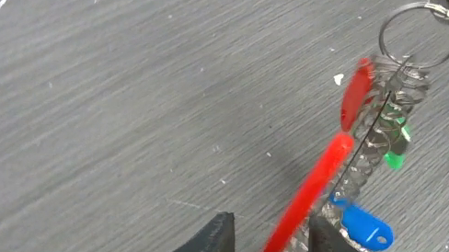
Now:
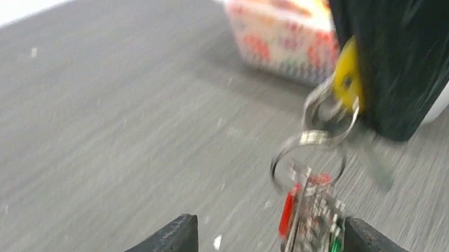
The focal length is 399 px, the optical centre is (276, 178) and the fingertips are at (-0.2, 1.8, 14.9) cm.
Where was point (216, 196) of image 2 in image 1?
[347, 28]
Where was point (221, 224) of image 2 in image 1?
[345, 61]
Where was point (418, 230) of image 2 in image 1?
out of view
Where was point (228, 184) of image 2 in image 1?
[364, 19]
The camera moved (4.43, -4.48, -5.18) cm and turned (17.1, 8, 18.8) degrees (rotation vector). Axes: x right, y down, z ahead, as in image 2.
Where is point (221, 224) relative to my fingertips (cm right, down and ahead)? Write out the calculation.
Same point in image 1: (345, 61)
Lens distortion: small
Without the rotation = (345, 61) rotated by (-17.1, -8, -18.8) degrees = (267, 176)
Disparity in y = 176 - 224 = -48 px
Pixels from centre = 176 - 178 = -2 px
Depth = (focal length × move down - pixels from centre × move ahead) / disparity = (399 × (-4.48) - (-2) × (-5.18)) / (-48) = (-1787.52 - 10.36) / (-48) = -1797.88 / (-48) = 37.5 cm
Right of the camera = (x - centre x) × depth / focal length = (221 - 276) × 37.5 / 399 = -5.2 cm
Down from the camera = (y - centre y) × depth / focal length = (224 - 178) × 37.5 / 399 = 4.3 cm
From the fingertips = (right, down, depth) - fingertips = (-5.2, 4.3, 37.5) - (-0.2, 1.8, 14.9) = (-5.0, 2.5, 22.6) cm
Between the fingers? no
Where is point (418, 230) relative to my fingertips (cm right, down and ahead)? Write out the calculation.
Same point in image 1: out of view, so can't triangulate
Estimated depth ≈ 37.6 cm
Right of the camera = (x - centre x) × depth / focal length = (418 - 276) × 37.6 / 399 = 13.4 cm
Down from the camera = (y - centre y) × depth / focal length = (230 - 178) × 37.6 / 399 = 4.9 cm
From the fingertips = (right, down, depth) - fingertips = (13.4, 4.9, 37.6) - (-0.2, 1.8, 14.9) = (13.6, 3.1, 22.7) cm
Between the fingers? no
